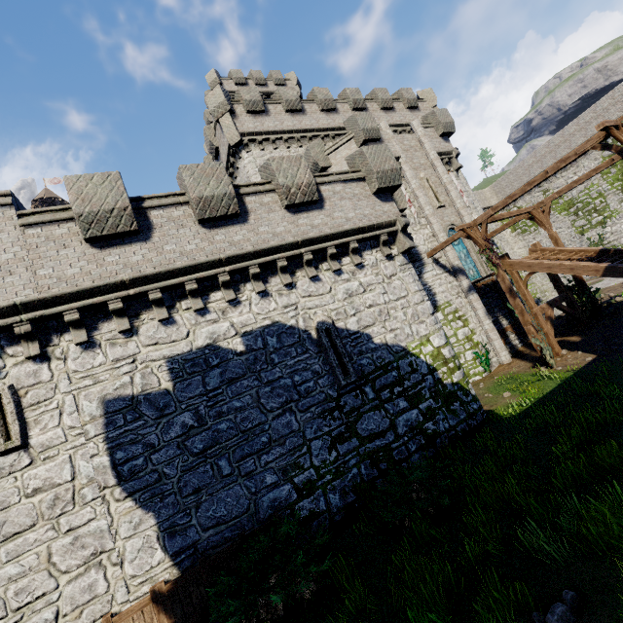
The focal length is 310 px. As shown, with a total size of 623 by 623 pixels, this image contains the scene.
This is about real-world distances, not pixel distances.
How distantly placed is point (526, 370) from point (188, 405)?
15745mm

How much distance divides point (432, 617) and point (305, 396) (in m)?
5.79

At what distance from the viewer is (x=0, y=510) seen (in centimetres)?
673

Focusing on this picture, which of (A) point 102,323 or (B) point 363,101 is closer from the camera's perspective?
(A) point 102,323

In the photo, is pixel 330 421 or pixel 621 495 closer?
pixel 621 495

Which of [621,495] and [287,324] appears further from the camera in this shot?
[287,324]

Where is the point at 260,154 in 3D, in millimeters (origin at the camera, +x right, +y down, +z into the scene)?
(-3499, -10764, 21328)

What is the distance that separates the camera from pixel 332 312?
10961 millimetres

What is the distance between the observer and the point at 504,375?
53.5 ft

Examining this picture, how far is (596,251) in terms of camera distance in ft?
50.3

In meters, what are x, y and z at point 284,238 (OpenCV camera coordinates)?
(-0.91, -2.48, 10.63)

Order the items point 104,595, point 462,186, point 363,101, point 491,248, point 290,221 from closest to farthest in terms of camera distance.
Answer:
1. point 104,595
2. point 290,221
3. point 491,248
4. point 462,186
5. point 363,101

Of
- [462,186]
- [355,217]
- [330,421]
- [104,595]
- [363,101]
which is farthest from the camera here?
[363,101]

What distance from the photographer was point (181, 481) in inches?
315

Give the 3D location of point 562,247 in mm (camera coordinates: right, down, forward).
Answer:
(13428, -3416, 16688)

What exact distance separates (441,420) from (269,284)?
305 inches

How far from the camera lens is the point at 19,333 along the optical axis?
7.49 meters

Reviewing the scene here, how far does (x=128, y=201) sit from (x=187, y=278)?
8.57ft

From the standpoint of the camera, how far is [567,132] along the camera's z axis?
32969 mm

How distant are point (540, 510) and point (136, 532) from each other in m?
8.70

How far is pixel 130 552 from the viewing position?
23.8 feet

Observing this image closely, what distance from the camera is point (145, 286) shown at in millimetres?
8742

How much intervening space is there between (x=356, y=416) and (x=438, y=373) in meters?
3.82
